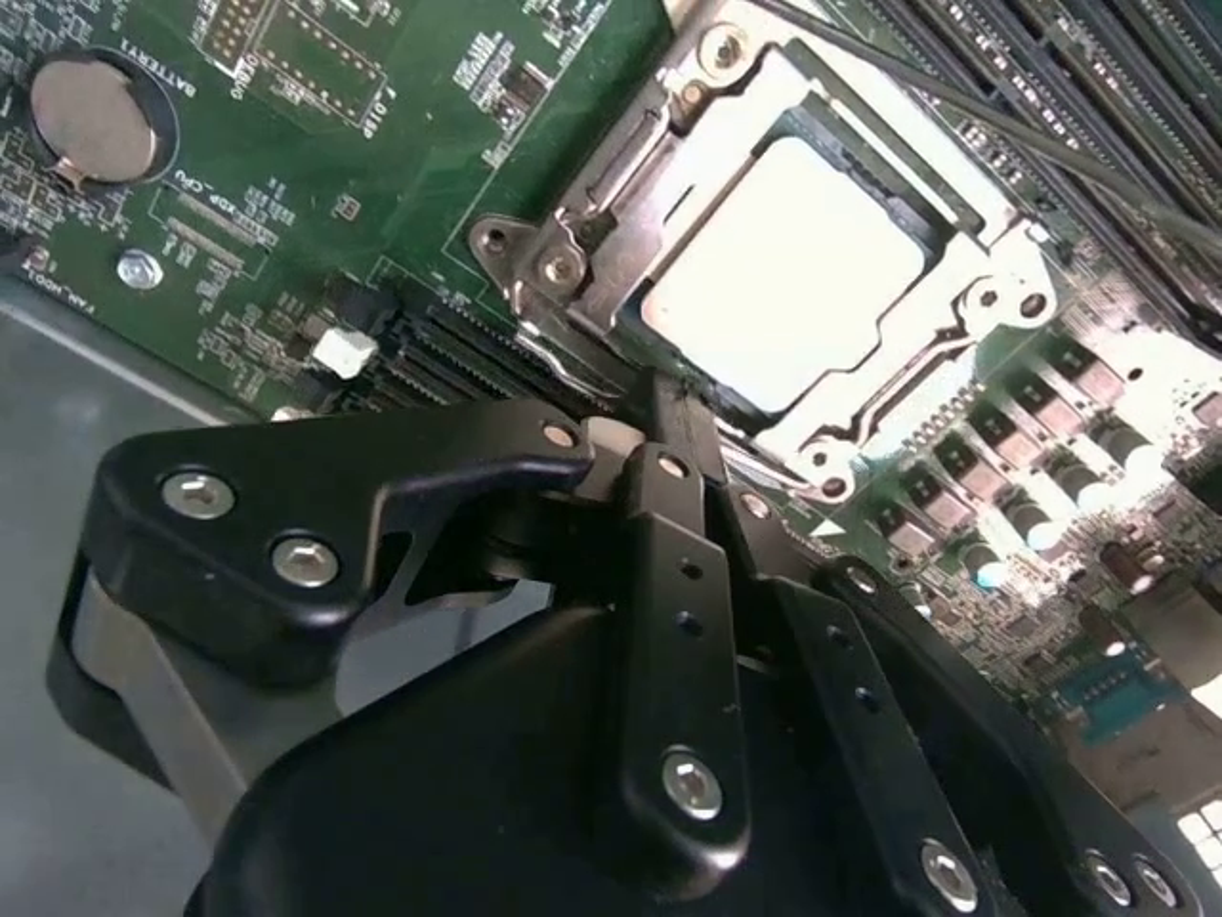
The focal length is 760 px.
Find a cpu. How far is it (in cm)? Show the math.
Position in the image: (802, 268)
Opposite edges: (714, 375), (864, 192)
Span in pixels = √((864 − 714)² + (375 − 192)²) = 237 px
Real span ≈ 4.4 cm
Depth = focal length × real span ÷ span in pixels = 760 × 4.4 ÷ 237 = 14.1 cm
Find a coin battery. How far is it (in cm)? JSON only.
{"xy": [86, 119], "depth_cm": 12.9}
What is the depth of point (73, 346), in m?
0.15
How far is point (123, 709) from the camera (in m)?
0.07
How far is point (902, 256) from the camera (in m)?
0.14
